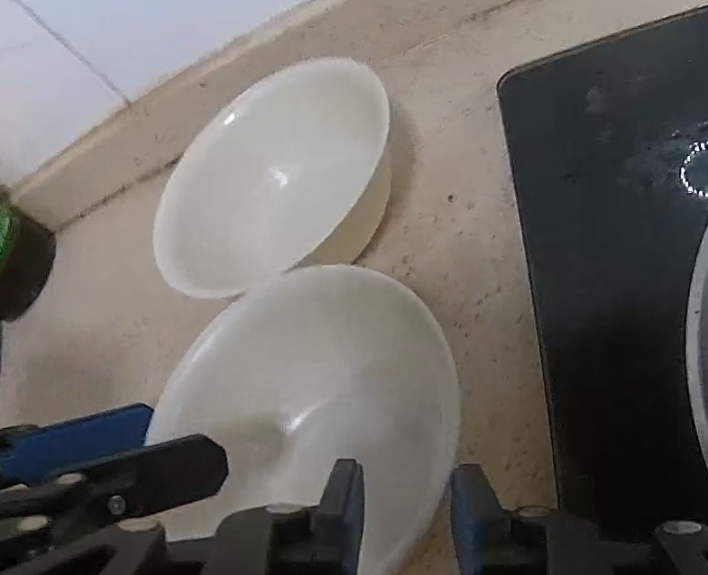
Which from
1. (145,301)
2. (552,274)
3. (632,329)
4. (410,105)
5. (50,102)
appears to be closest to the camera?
(632,329)

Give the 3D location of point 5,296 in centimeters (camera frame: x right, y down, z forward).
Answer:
(-23.0, 0.3, 40.1)

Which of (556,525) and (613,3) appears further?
(613,3)

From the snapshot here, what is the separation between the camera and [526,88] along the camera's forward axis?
0.262 meters

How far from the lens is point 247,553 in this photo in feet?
0.271

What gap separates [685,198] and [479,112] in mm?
106

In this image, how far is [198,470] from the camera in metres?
0.181

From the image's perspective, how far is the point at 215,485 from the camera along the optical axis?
0.602ft

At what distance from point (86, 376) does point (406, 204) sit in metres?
0.198

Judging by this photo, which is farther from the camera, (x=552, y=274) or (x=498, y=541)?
(x=552, y=274)

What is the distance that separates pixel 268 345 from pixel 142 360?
0.140 m

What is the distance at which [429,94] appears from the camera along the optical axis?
0.301 m

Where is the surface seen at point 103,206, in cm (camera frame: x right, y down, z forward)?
(-16.6, -5.4, 42.2)

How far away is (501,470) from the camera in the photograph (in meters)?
0.197

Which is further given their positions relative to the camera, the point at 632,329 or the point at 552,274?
the point at 552,274

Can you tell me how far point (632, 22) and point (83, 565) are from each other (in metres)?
0.281

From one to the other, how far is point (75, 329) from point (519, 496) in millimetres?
282

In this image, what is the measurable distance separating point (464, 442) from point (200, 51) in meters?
0.258

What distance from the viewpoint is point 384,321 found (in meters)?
0.185

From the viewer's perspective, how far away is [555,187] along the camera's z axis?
9.08 inches

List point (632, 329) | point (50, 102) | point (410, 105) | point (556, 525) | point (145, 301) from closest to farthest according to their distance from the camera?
point (556, 525), point (632, 329), point (410, 105), point (145, 301), point (50, 102)

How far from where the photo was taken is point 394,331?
184mm

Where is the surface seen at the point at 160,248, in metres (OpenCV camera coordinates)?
(-0.081, -0.017, 0.275)
